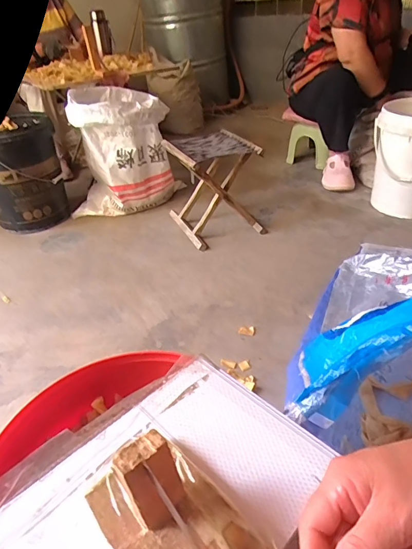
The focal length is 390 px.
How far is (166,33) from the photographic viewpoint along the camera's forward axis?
7.994 feet

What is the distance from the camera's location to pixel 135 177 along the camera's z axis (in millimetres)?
1505

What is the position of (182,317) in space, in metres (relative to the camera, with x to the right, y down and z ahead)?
(-0.065, 0.117, 1.071)

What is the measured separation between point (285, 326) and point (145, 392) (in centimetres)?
64.0

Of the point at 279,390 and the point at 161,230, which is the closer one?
the point at 279,390

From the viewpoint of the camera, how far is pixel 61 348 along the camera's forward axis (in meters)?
1.011

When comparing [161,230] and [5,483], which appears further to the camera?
[161,230]

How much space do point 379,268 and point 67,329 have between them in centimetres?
85.3

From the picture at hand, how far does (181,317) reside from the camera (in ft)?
3.511

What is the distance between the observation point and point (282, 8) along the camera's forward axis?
2.305 metres

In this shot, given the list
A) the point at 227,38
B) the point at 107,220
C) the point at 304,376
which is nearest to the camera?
the point at 304,376

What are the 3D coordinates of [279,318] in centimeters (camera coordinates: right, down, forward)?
(19.2, 11.5, 103.5)

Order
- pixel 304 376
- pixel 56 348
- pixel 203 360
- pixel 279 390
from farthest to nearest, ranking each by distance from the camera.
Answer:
pixel 56 348, pixel 279 390, pixel 304 376, pixel 203 360

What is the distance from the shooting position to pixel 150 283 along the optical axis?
1.202 metres

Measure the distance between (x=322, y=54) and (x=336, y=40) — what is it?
0.441 ft

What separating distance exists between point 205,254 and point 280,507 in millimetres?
1021

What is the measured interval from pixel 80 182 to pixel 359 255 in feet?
4.689

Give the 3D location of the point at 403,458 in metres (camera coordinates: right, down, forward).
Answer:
(0.125, 0.117, 0.250)

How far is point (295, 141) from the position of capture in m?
1.843

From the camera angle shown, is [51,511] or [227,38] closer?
[51,511]

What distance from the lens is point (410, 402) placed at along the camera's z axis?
80.3 centimetres

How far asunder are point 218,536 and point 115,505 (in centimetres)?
8.6

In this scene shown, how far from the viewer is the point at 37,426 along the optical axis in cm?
44.7
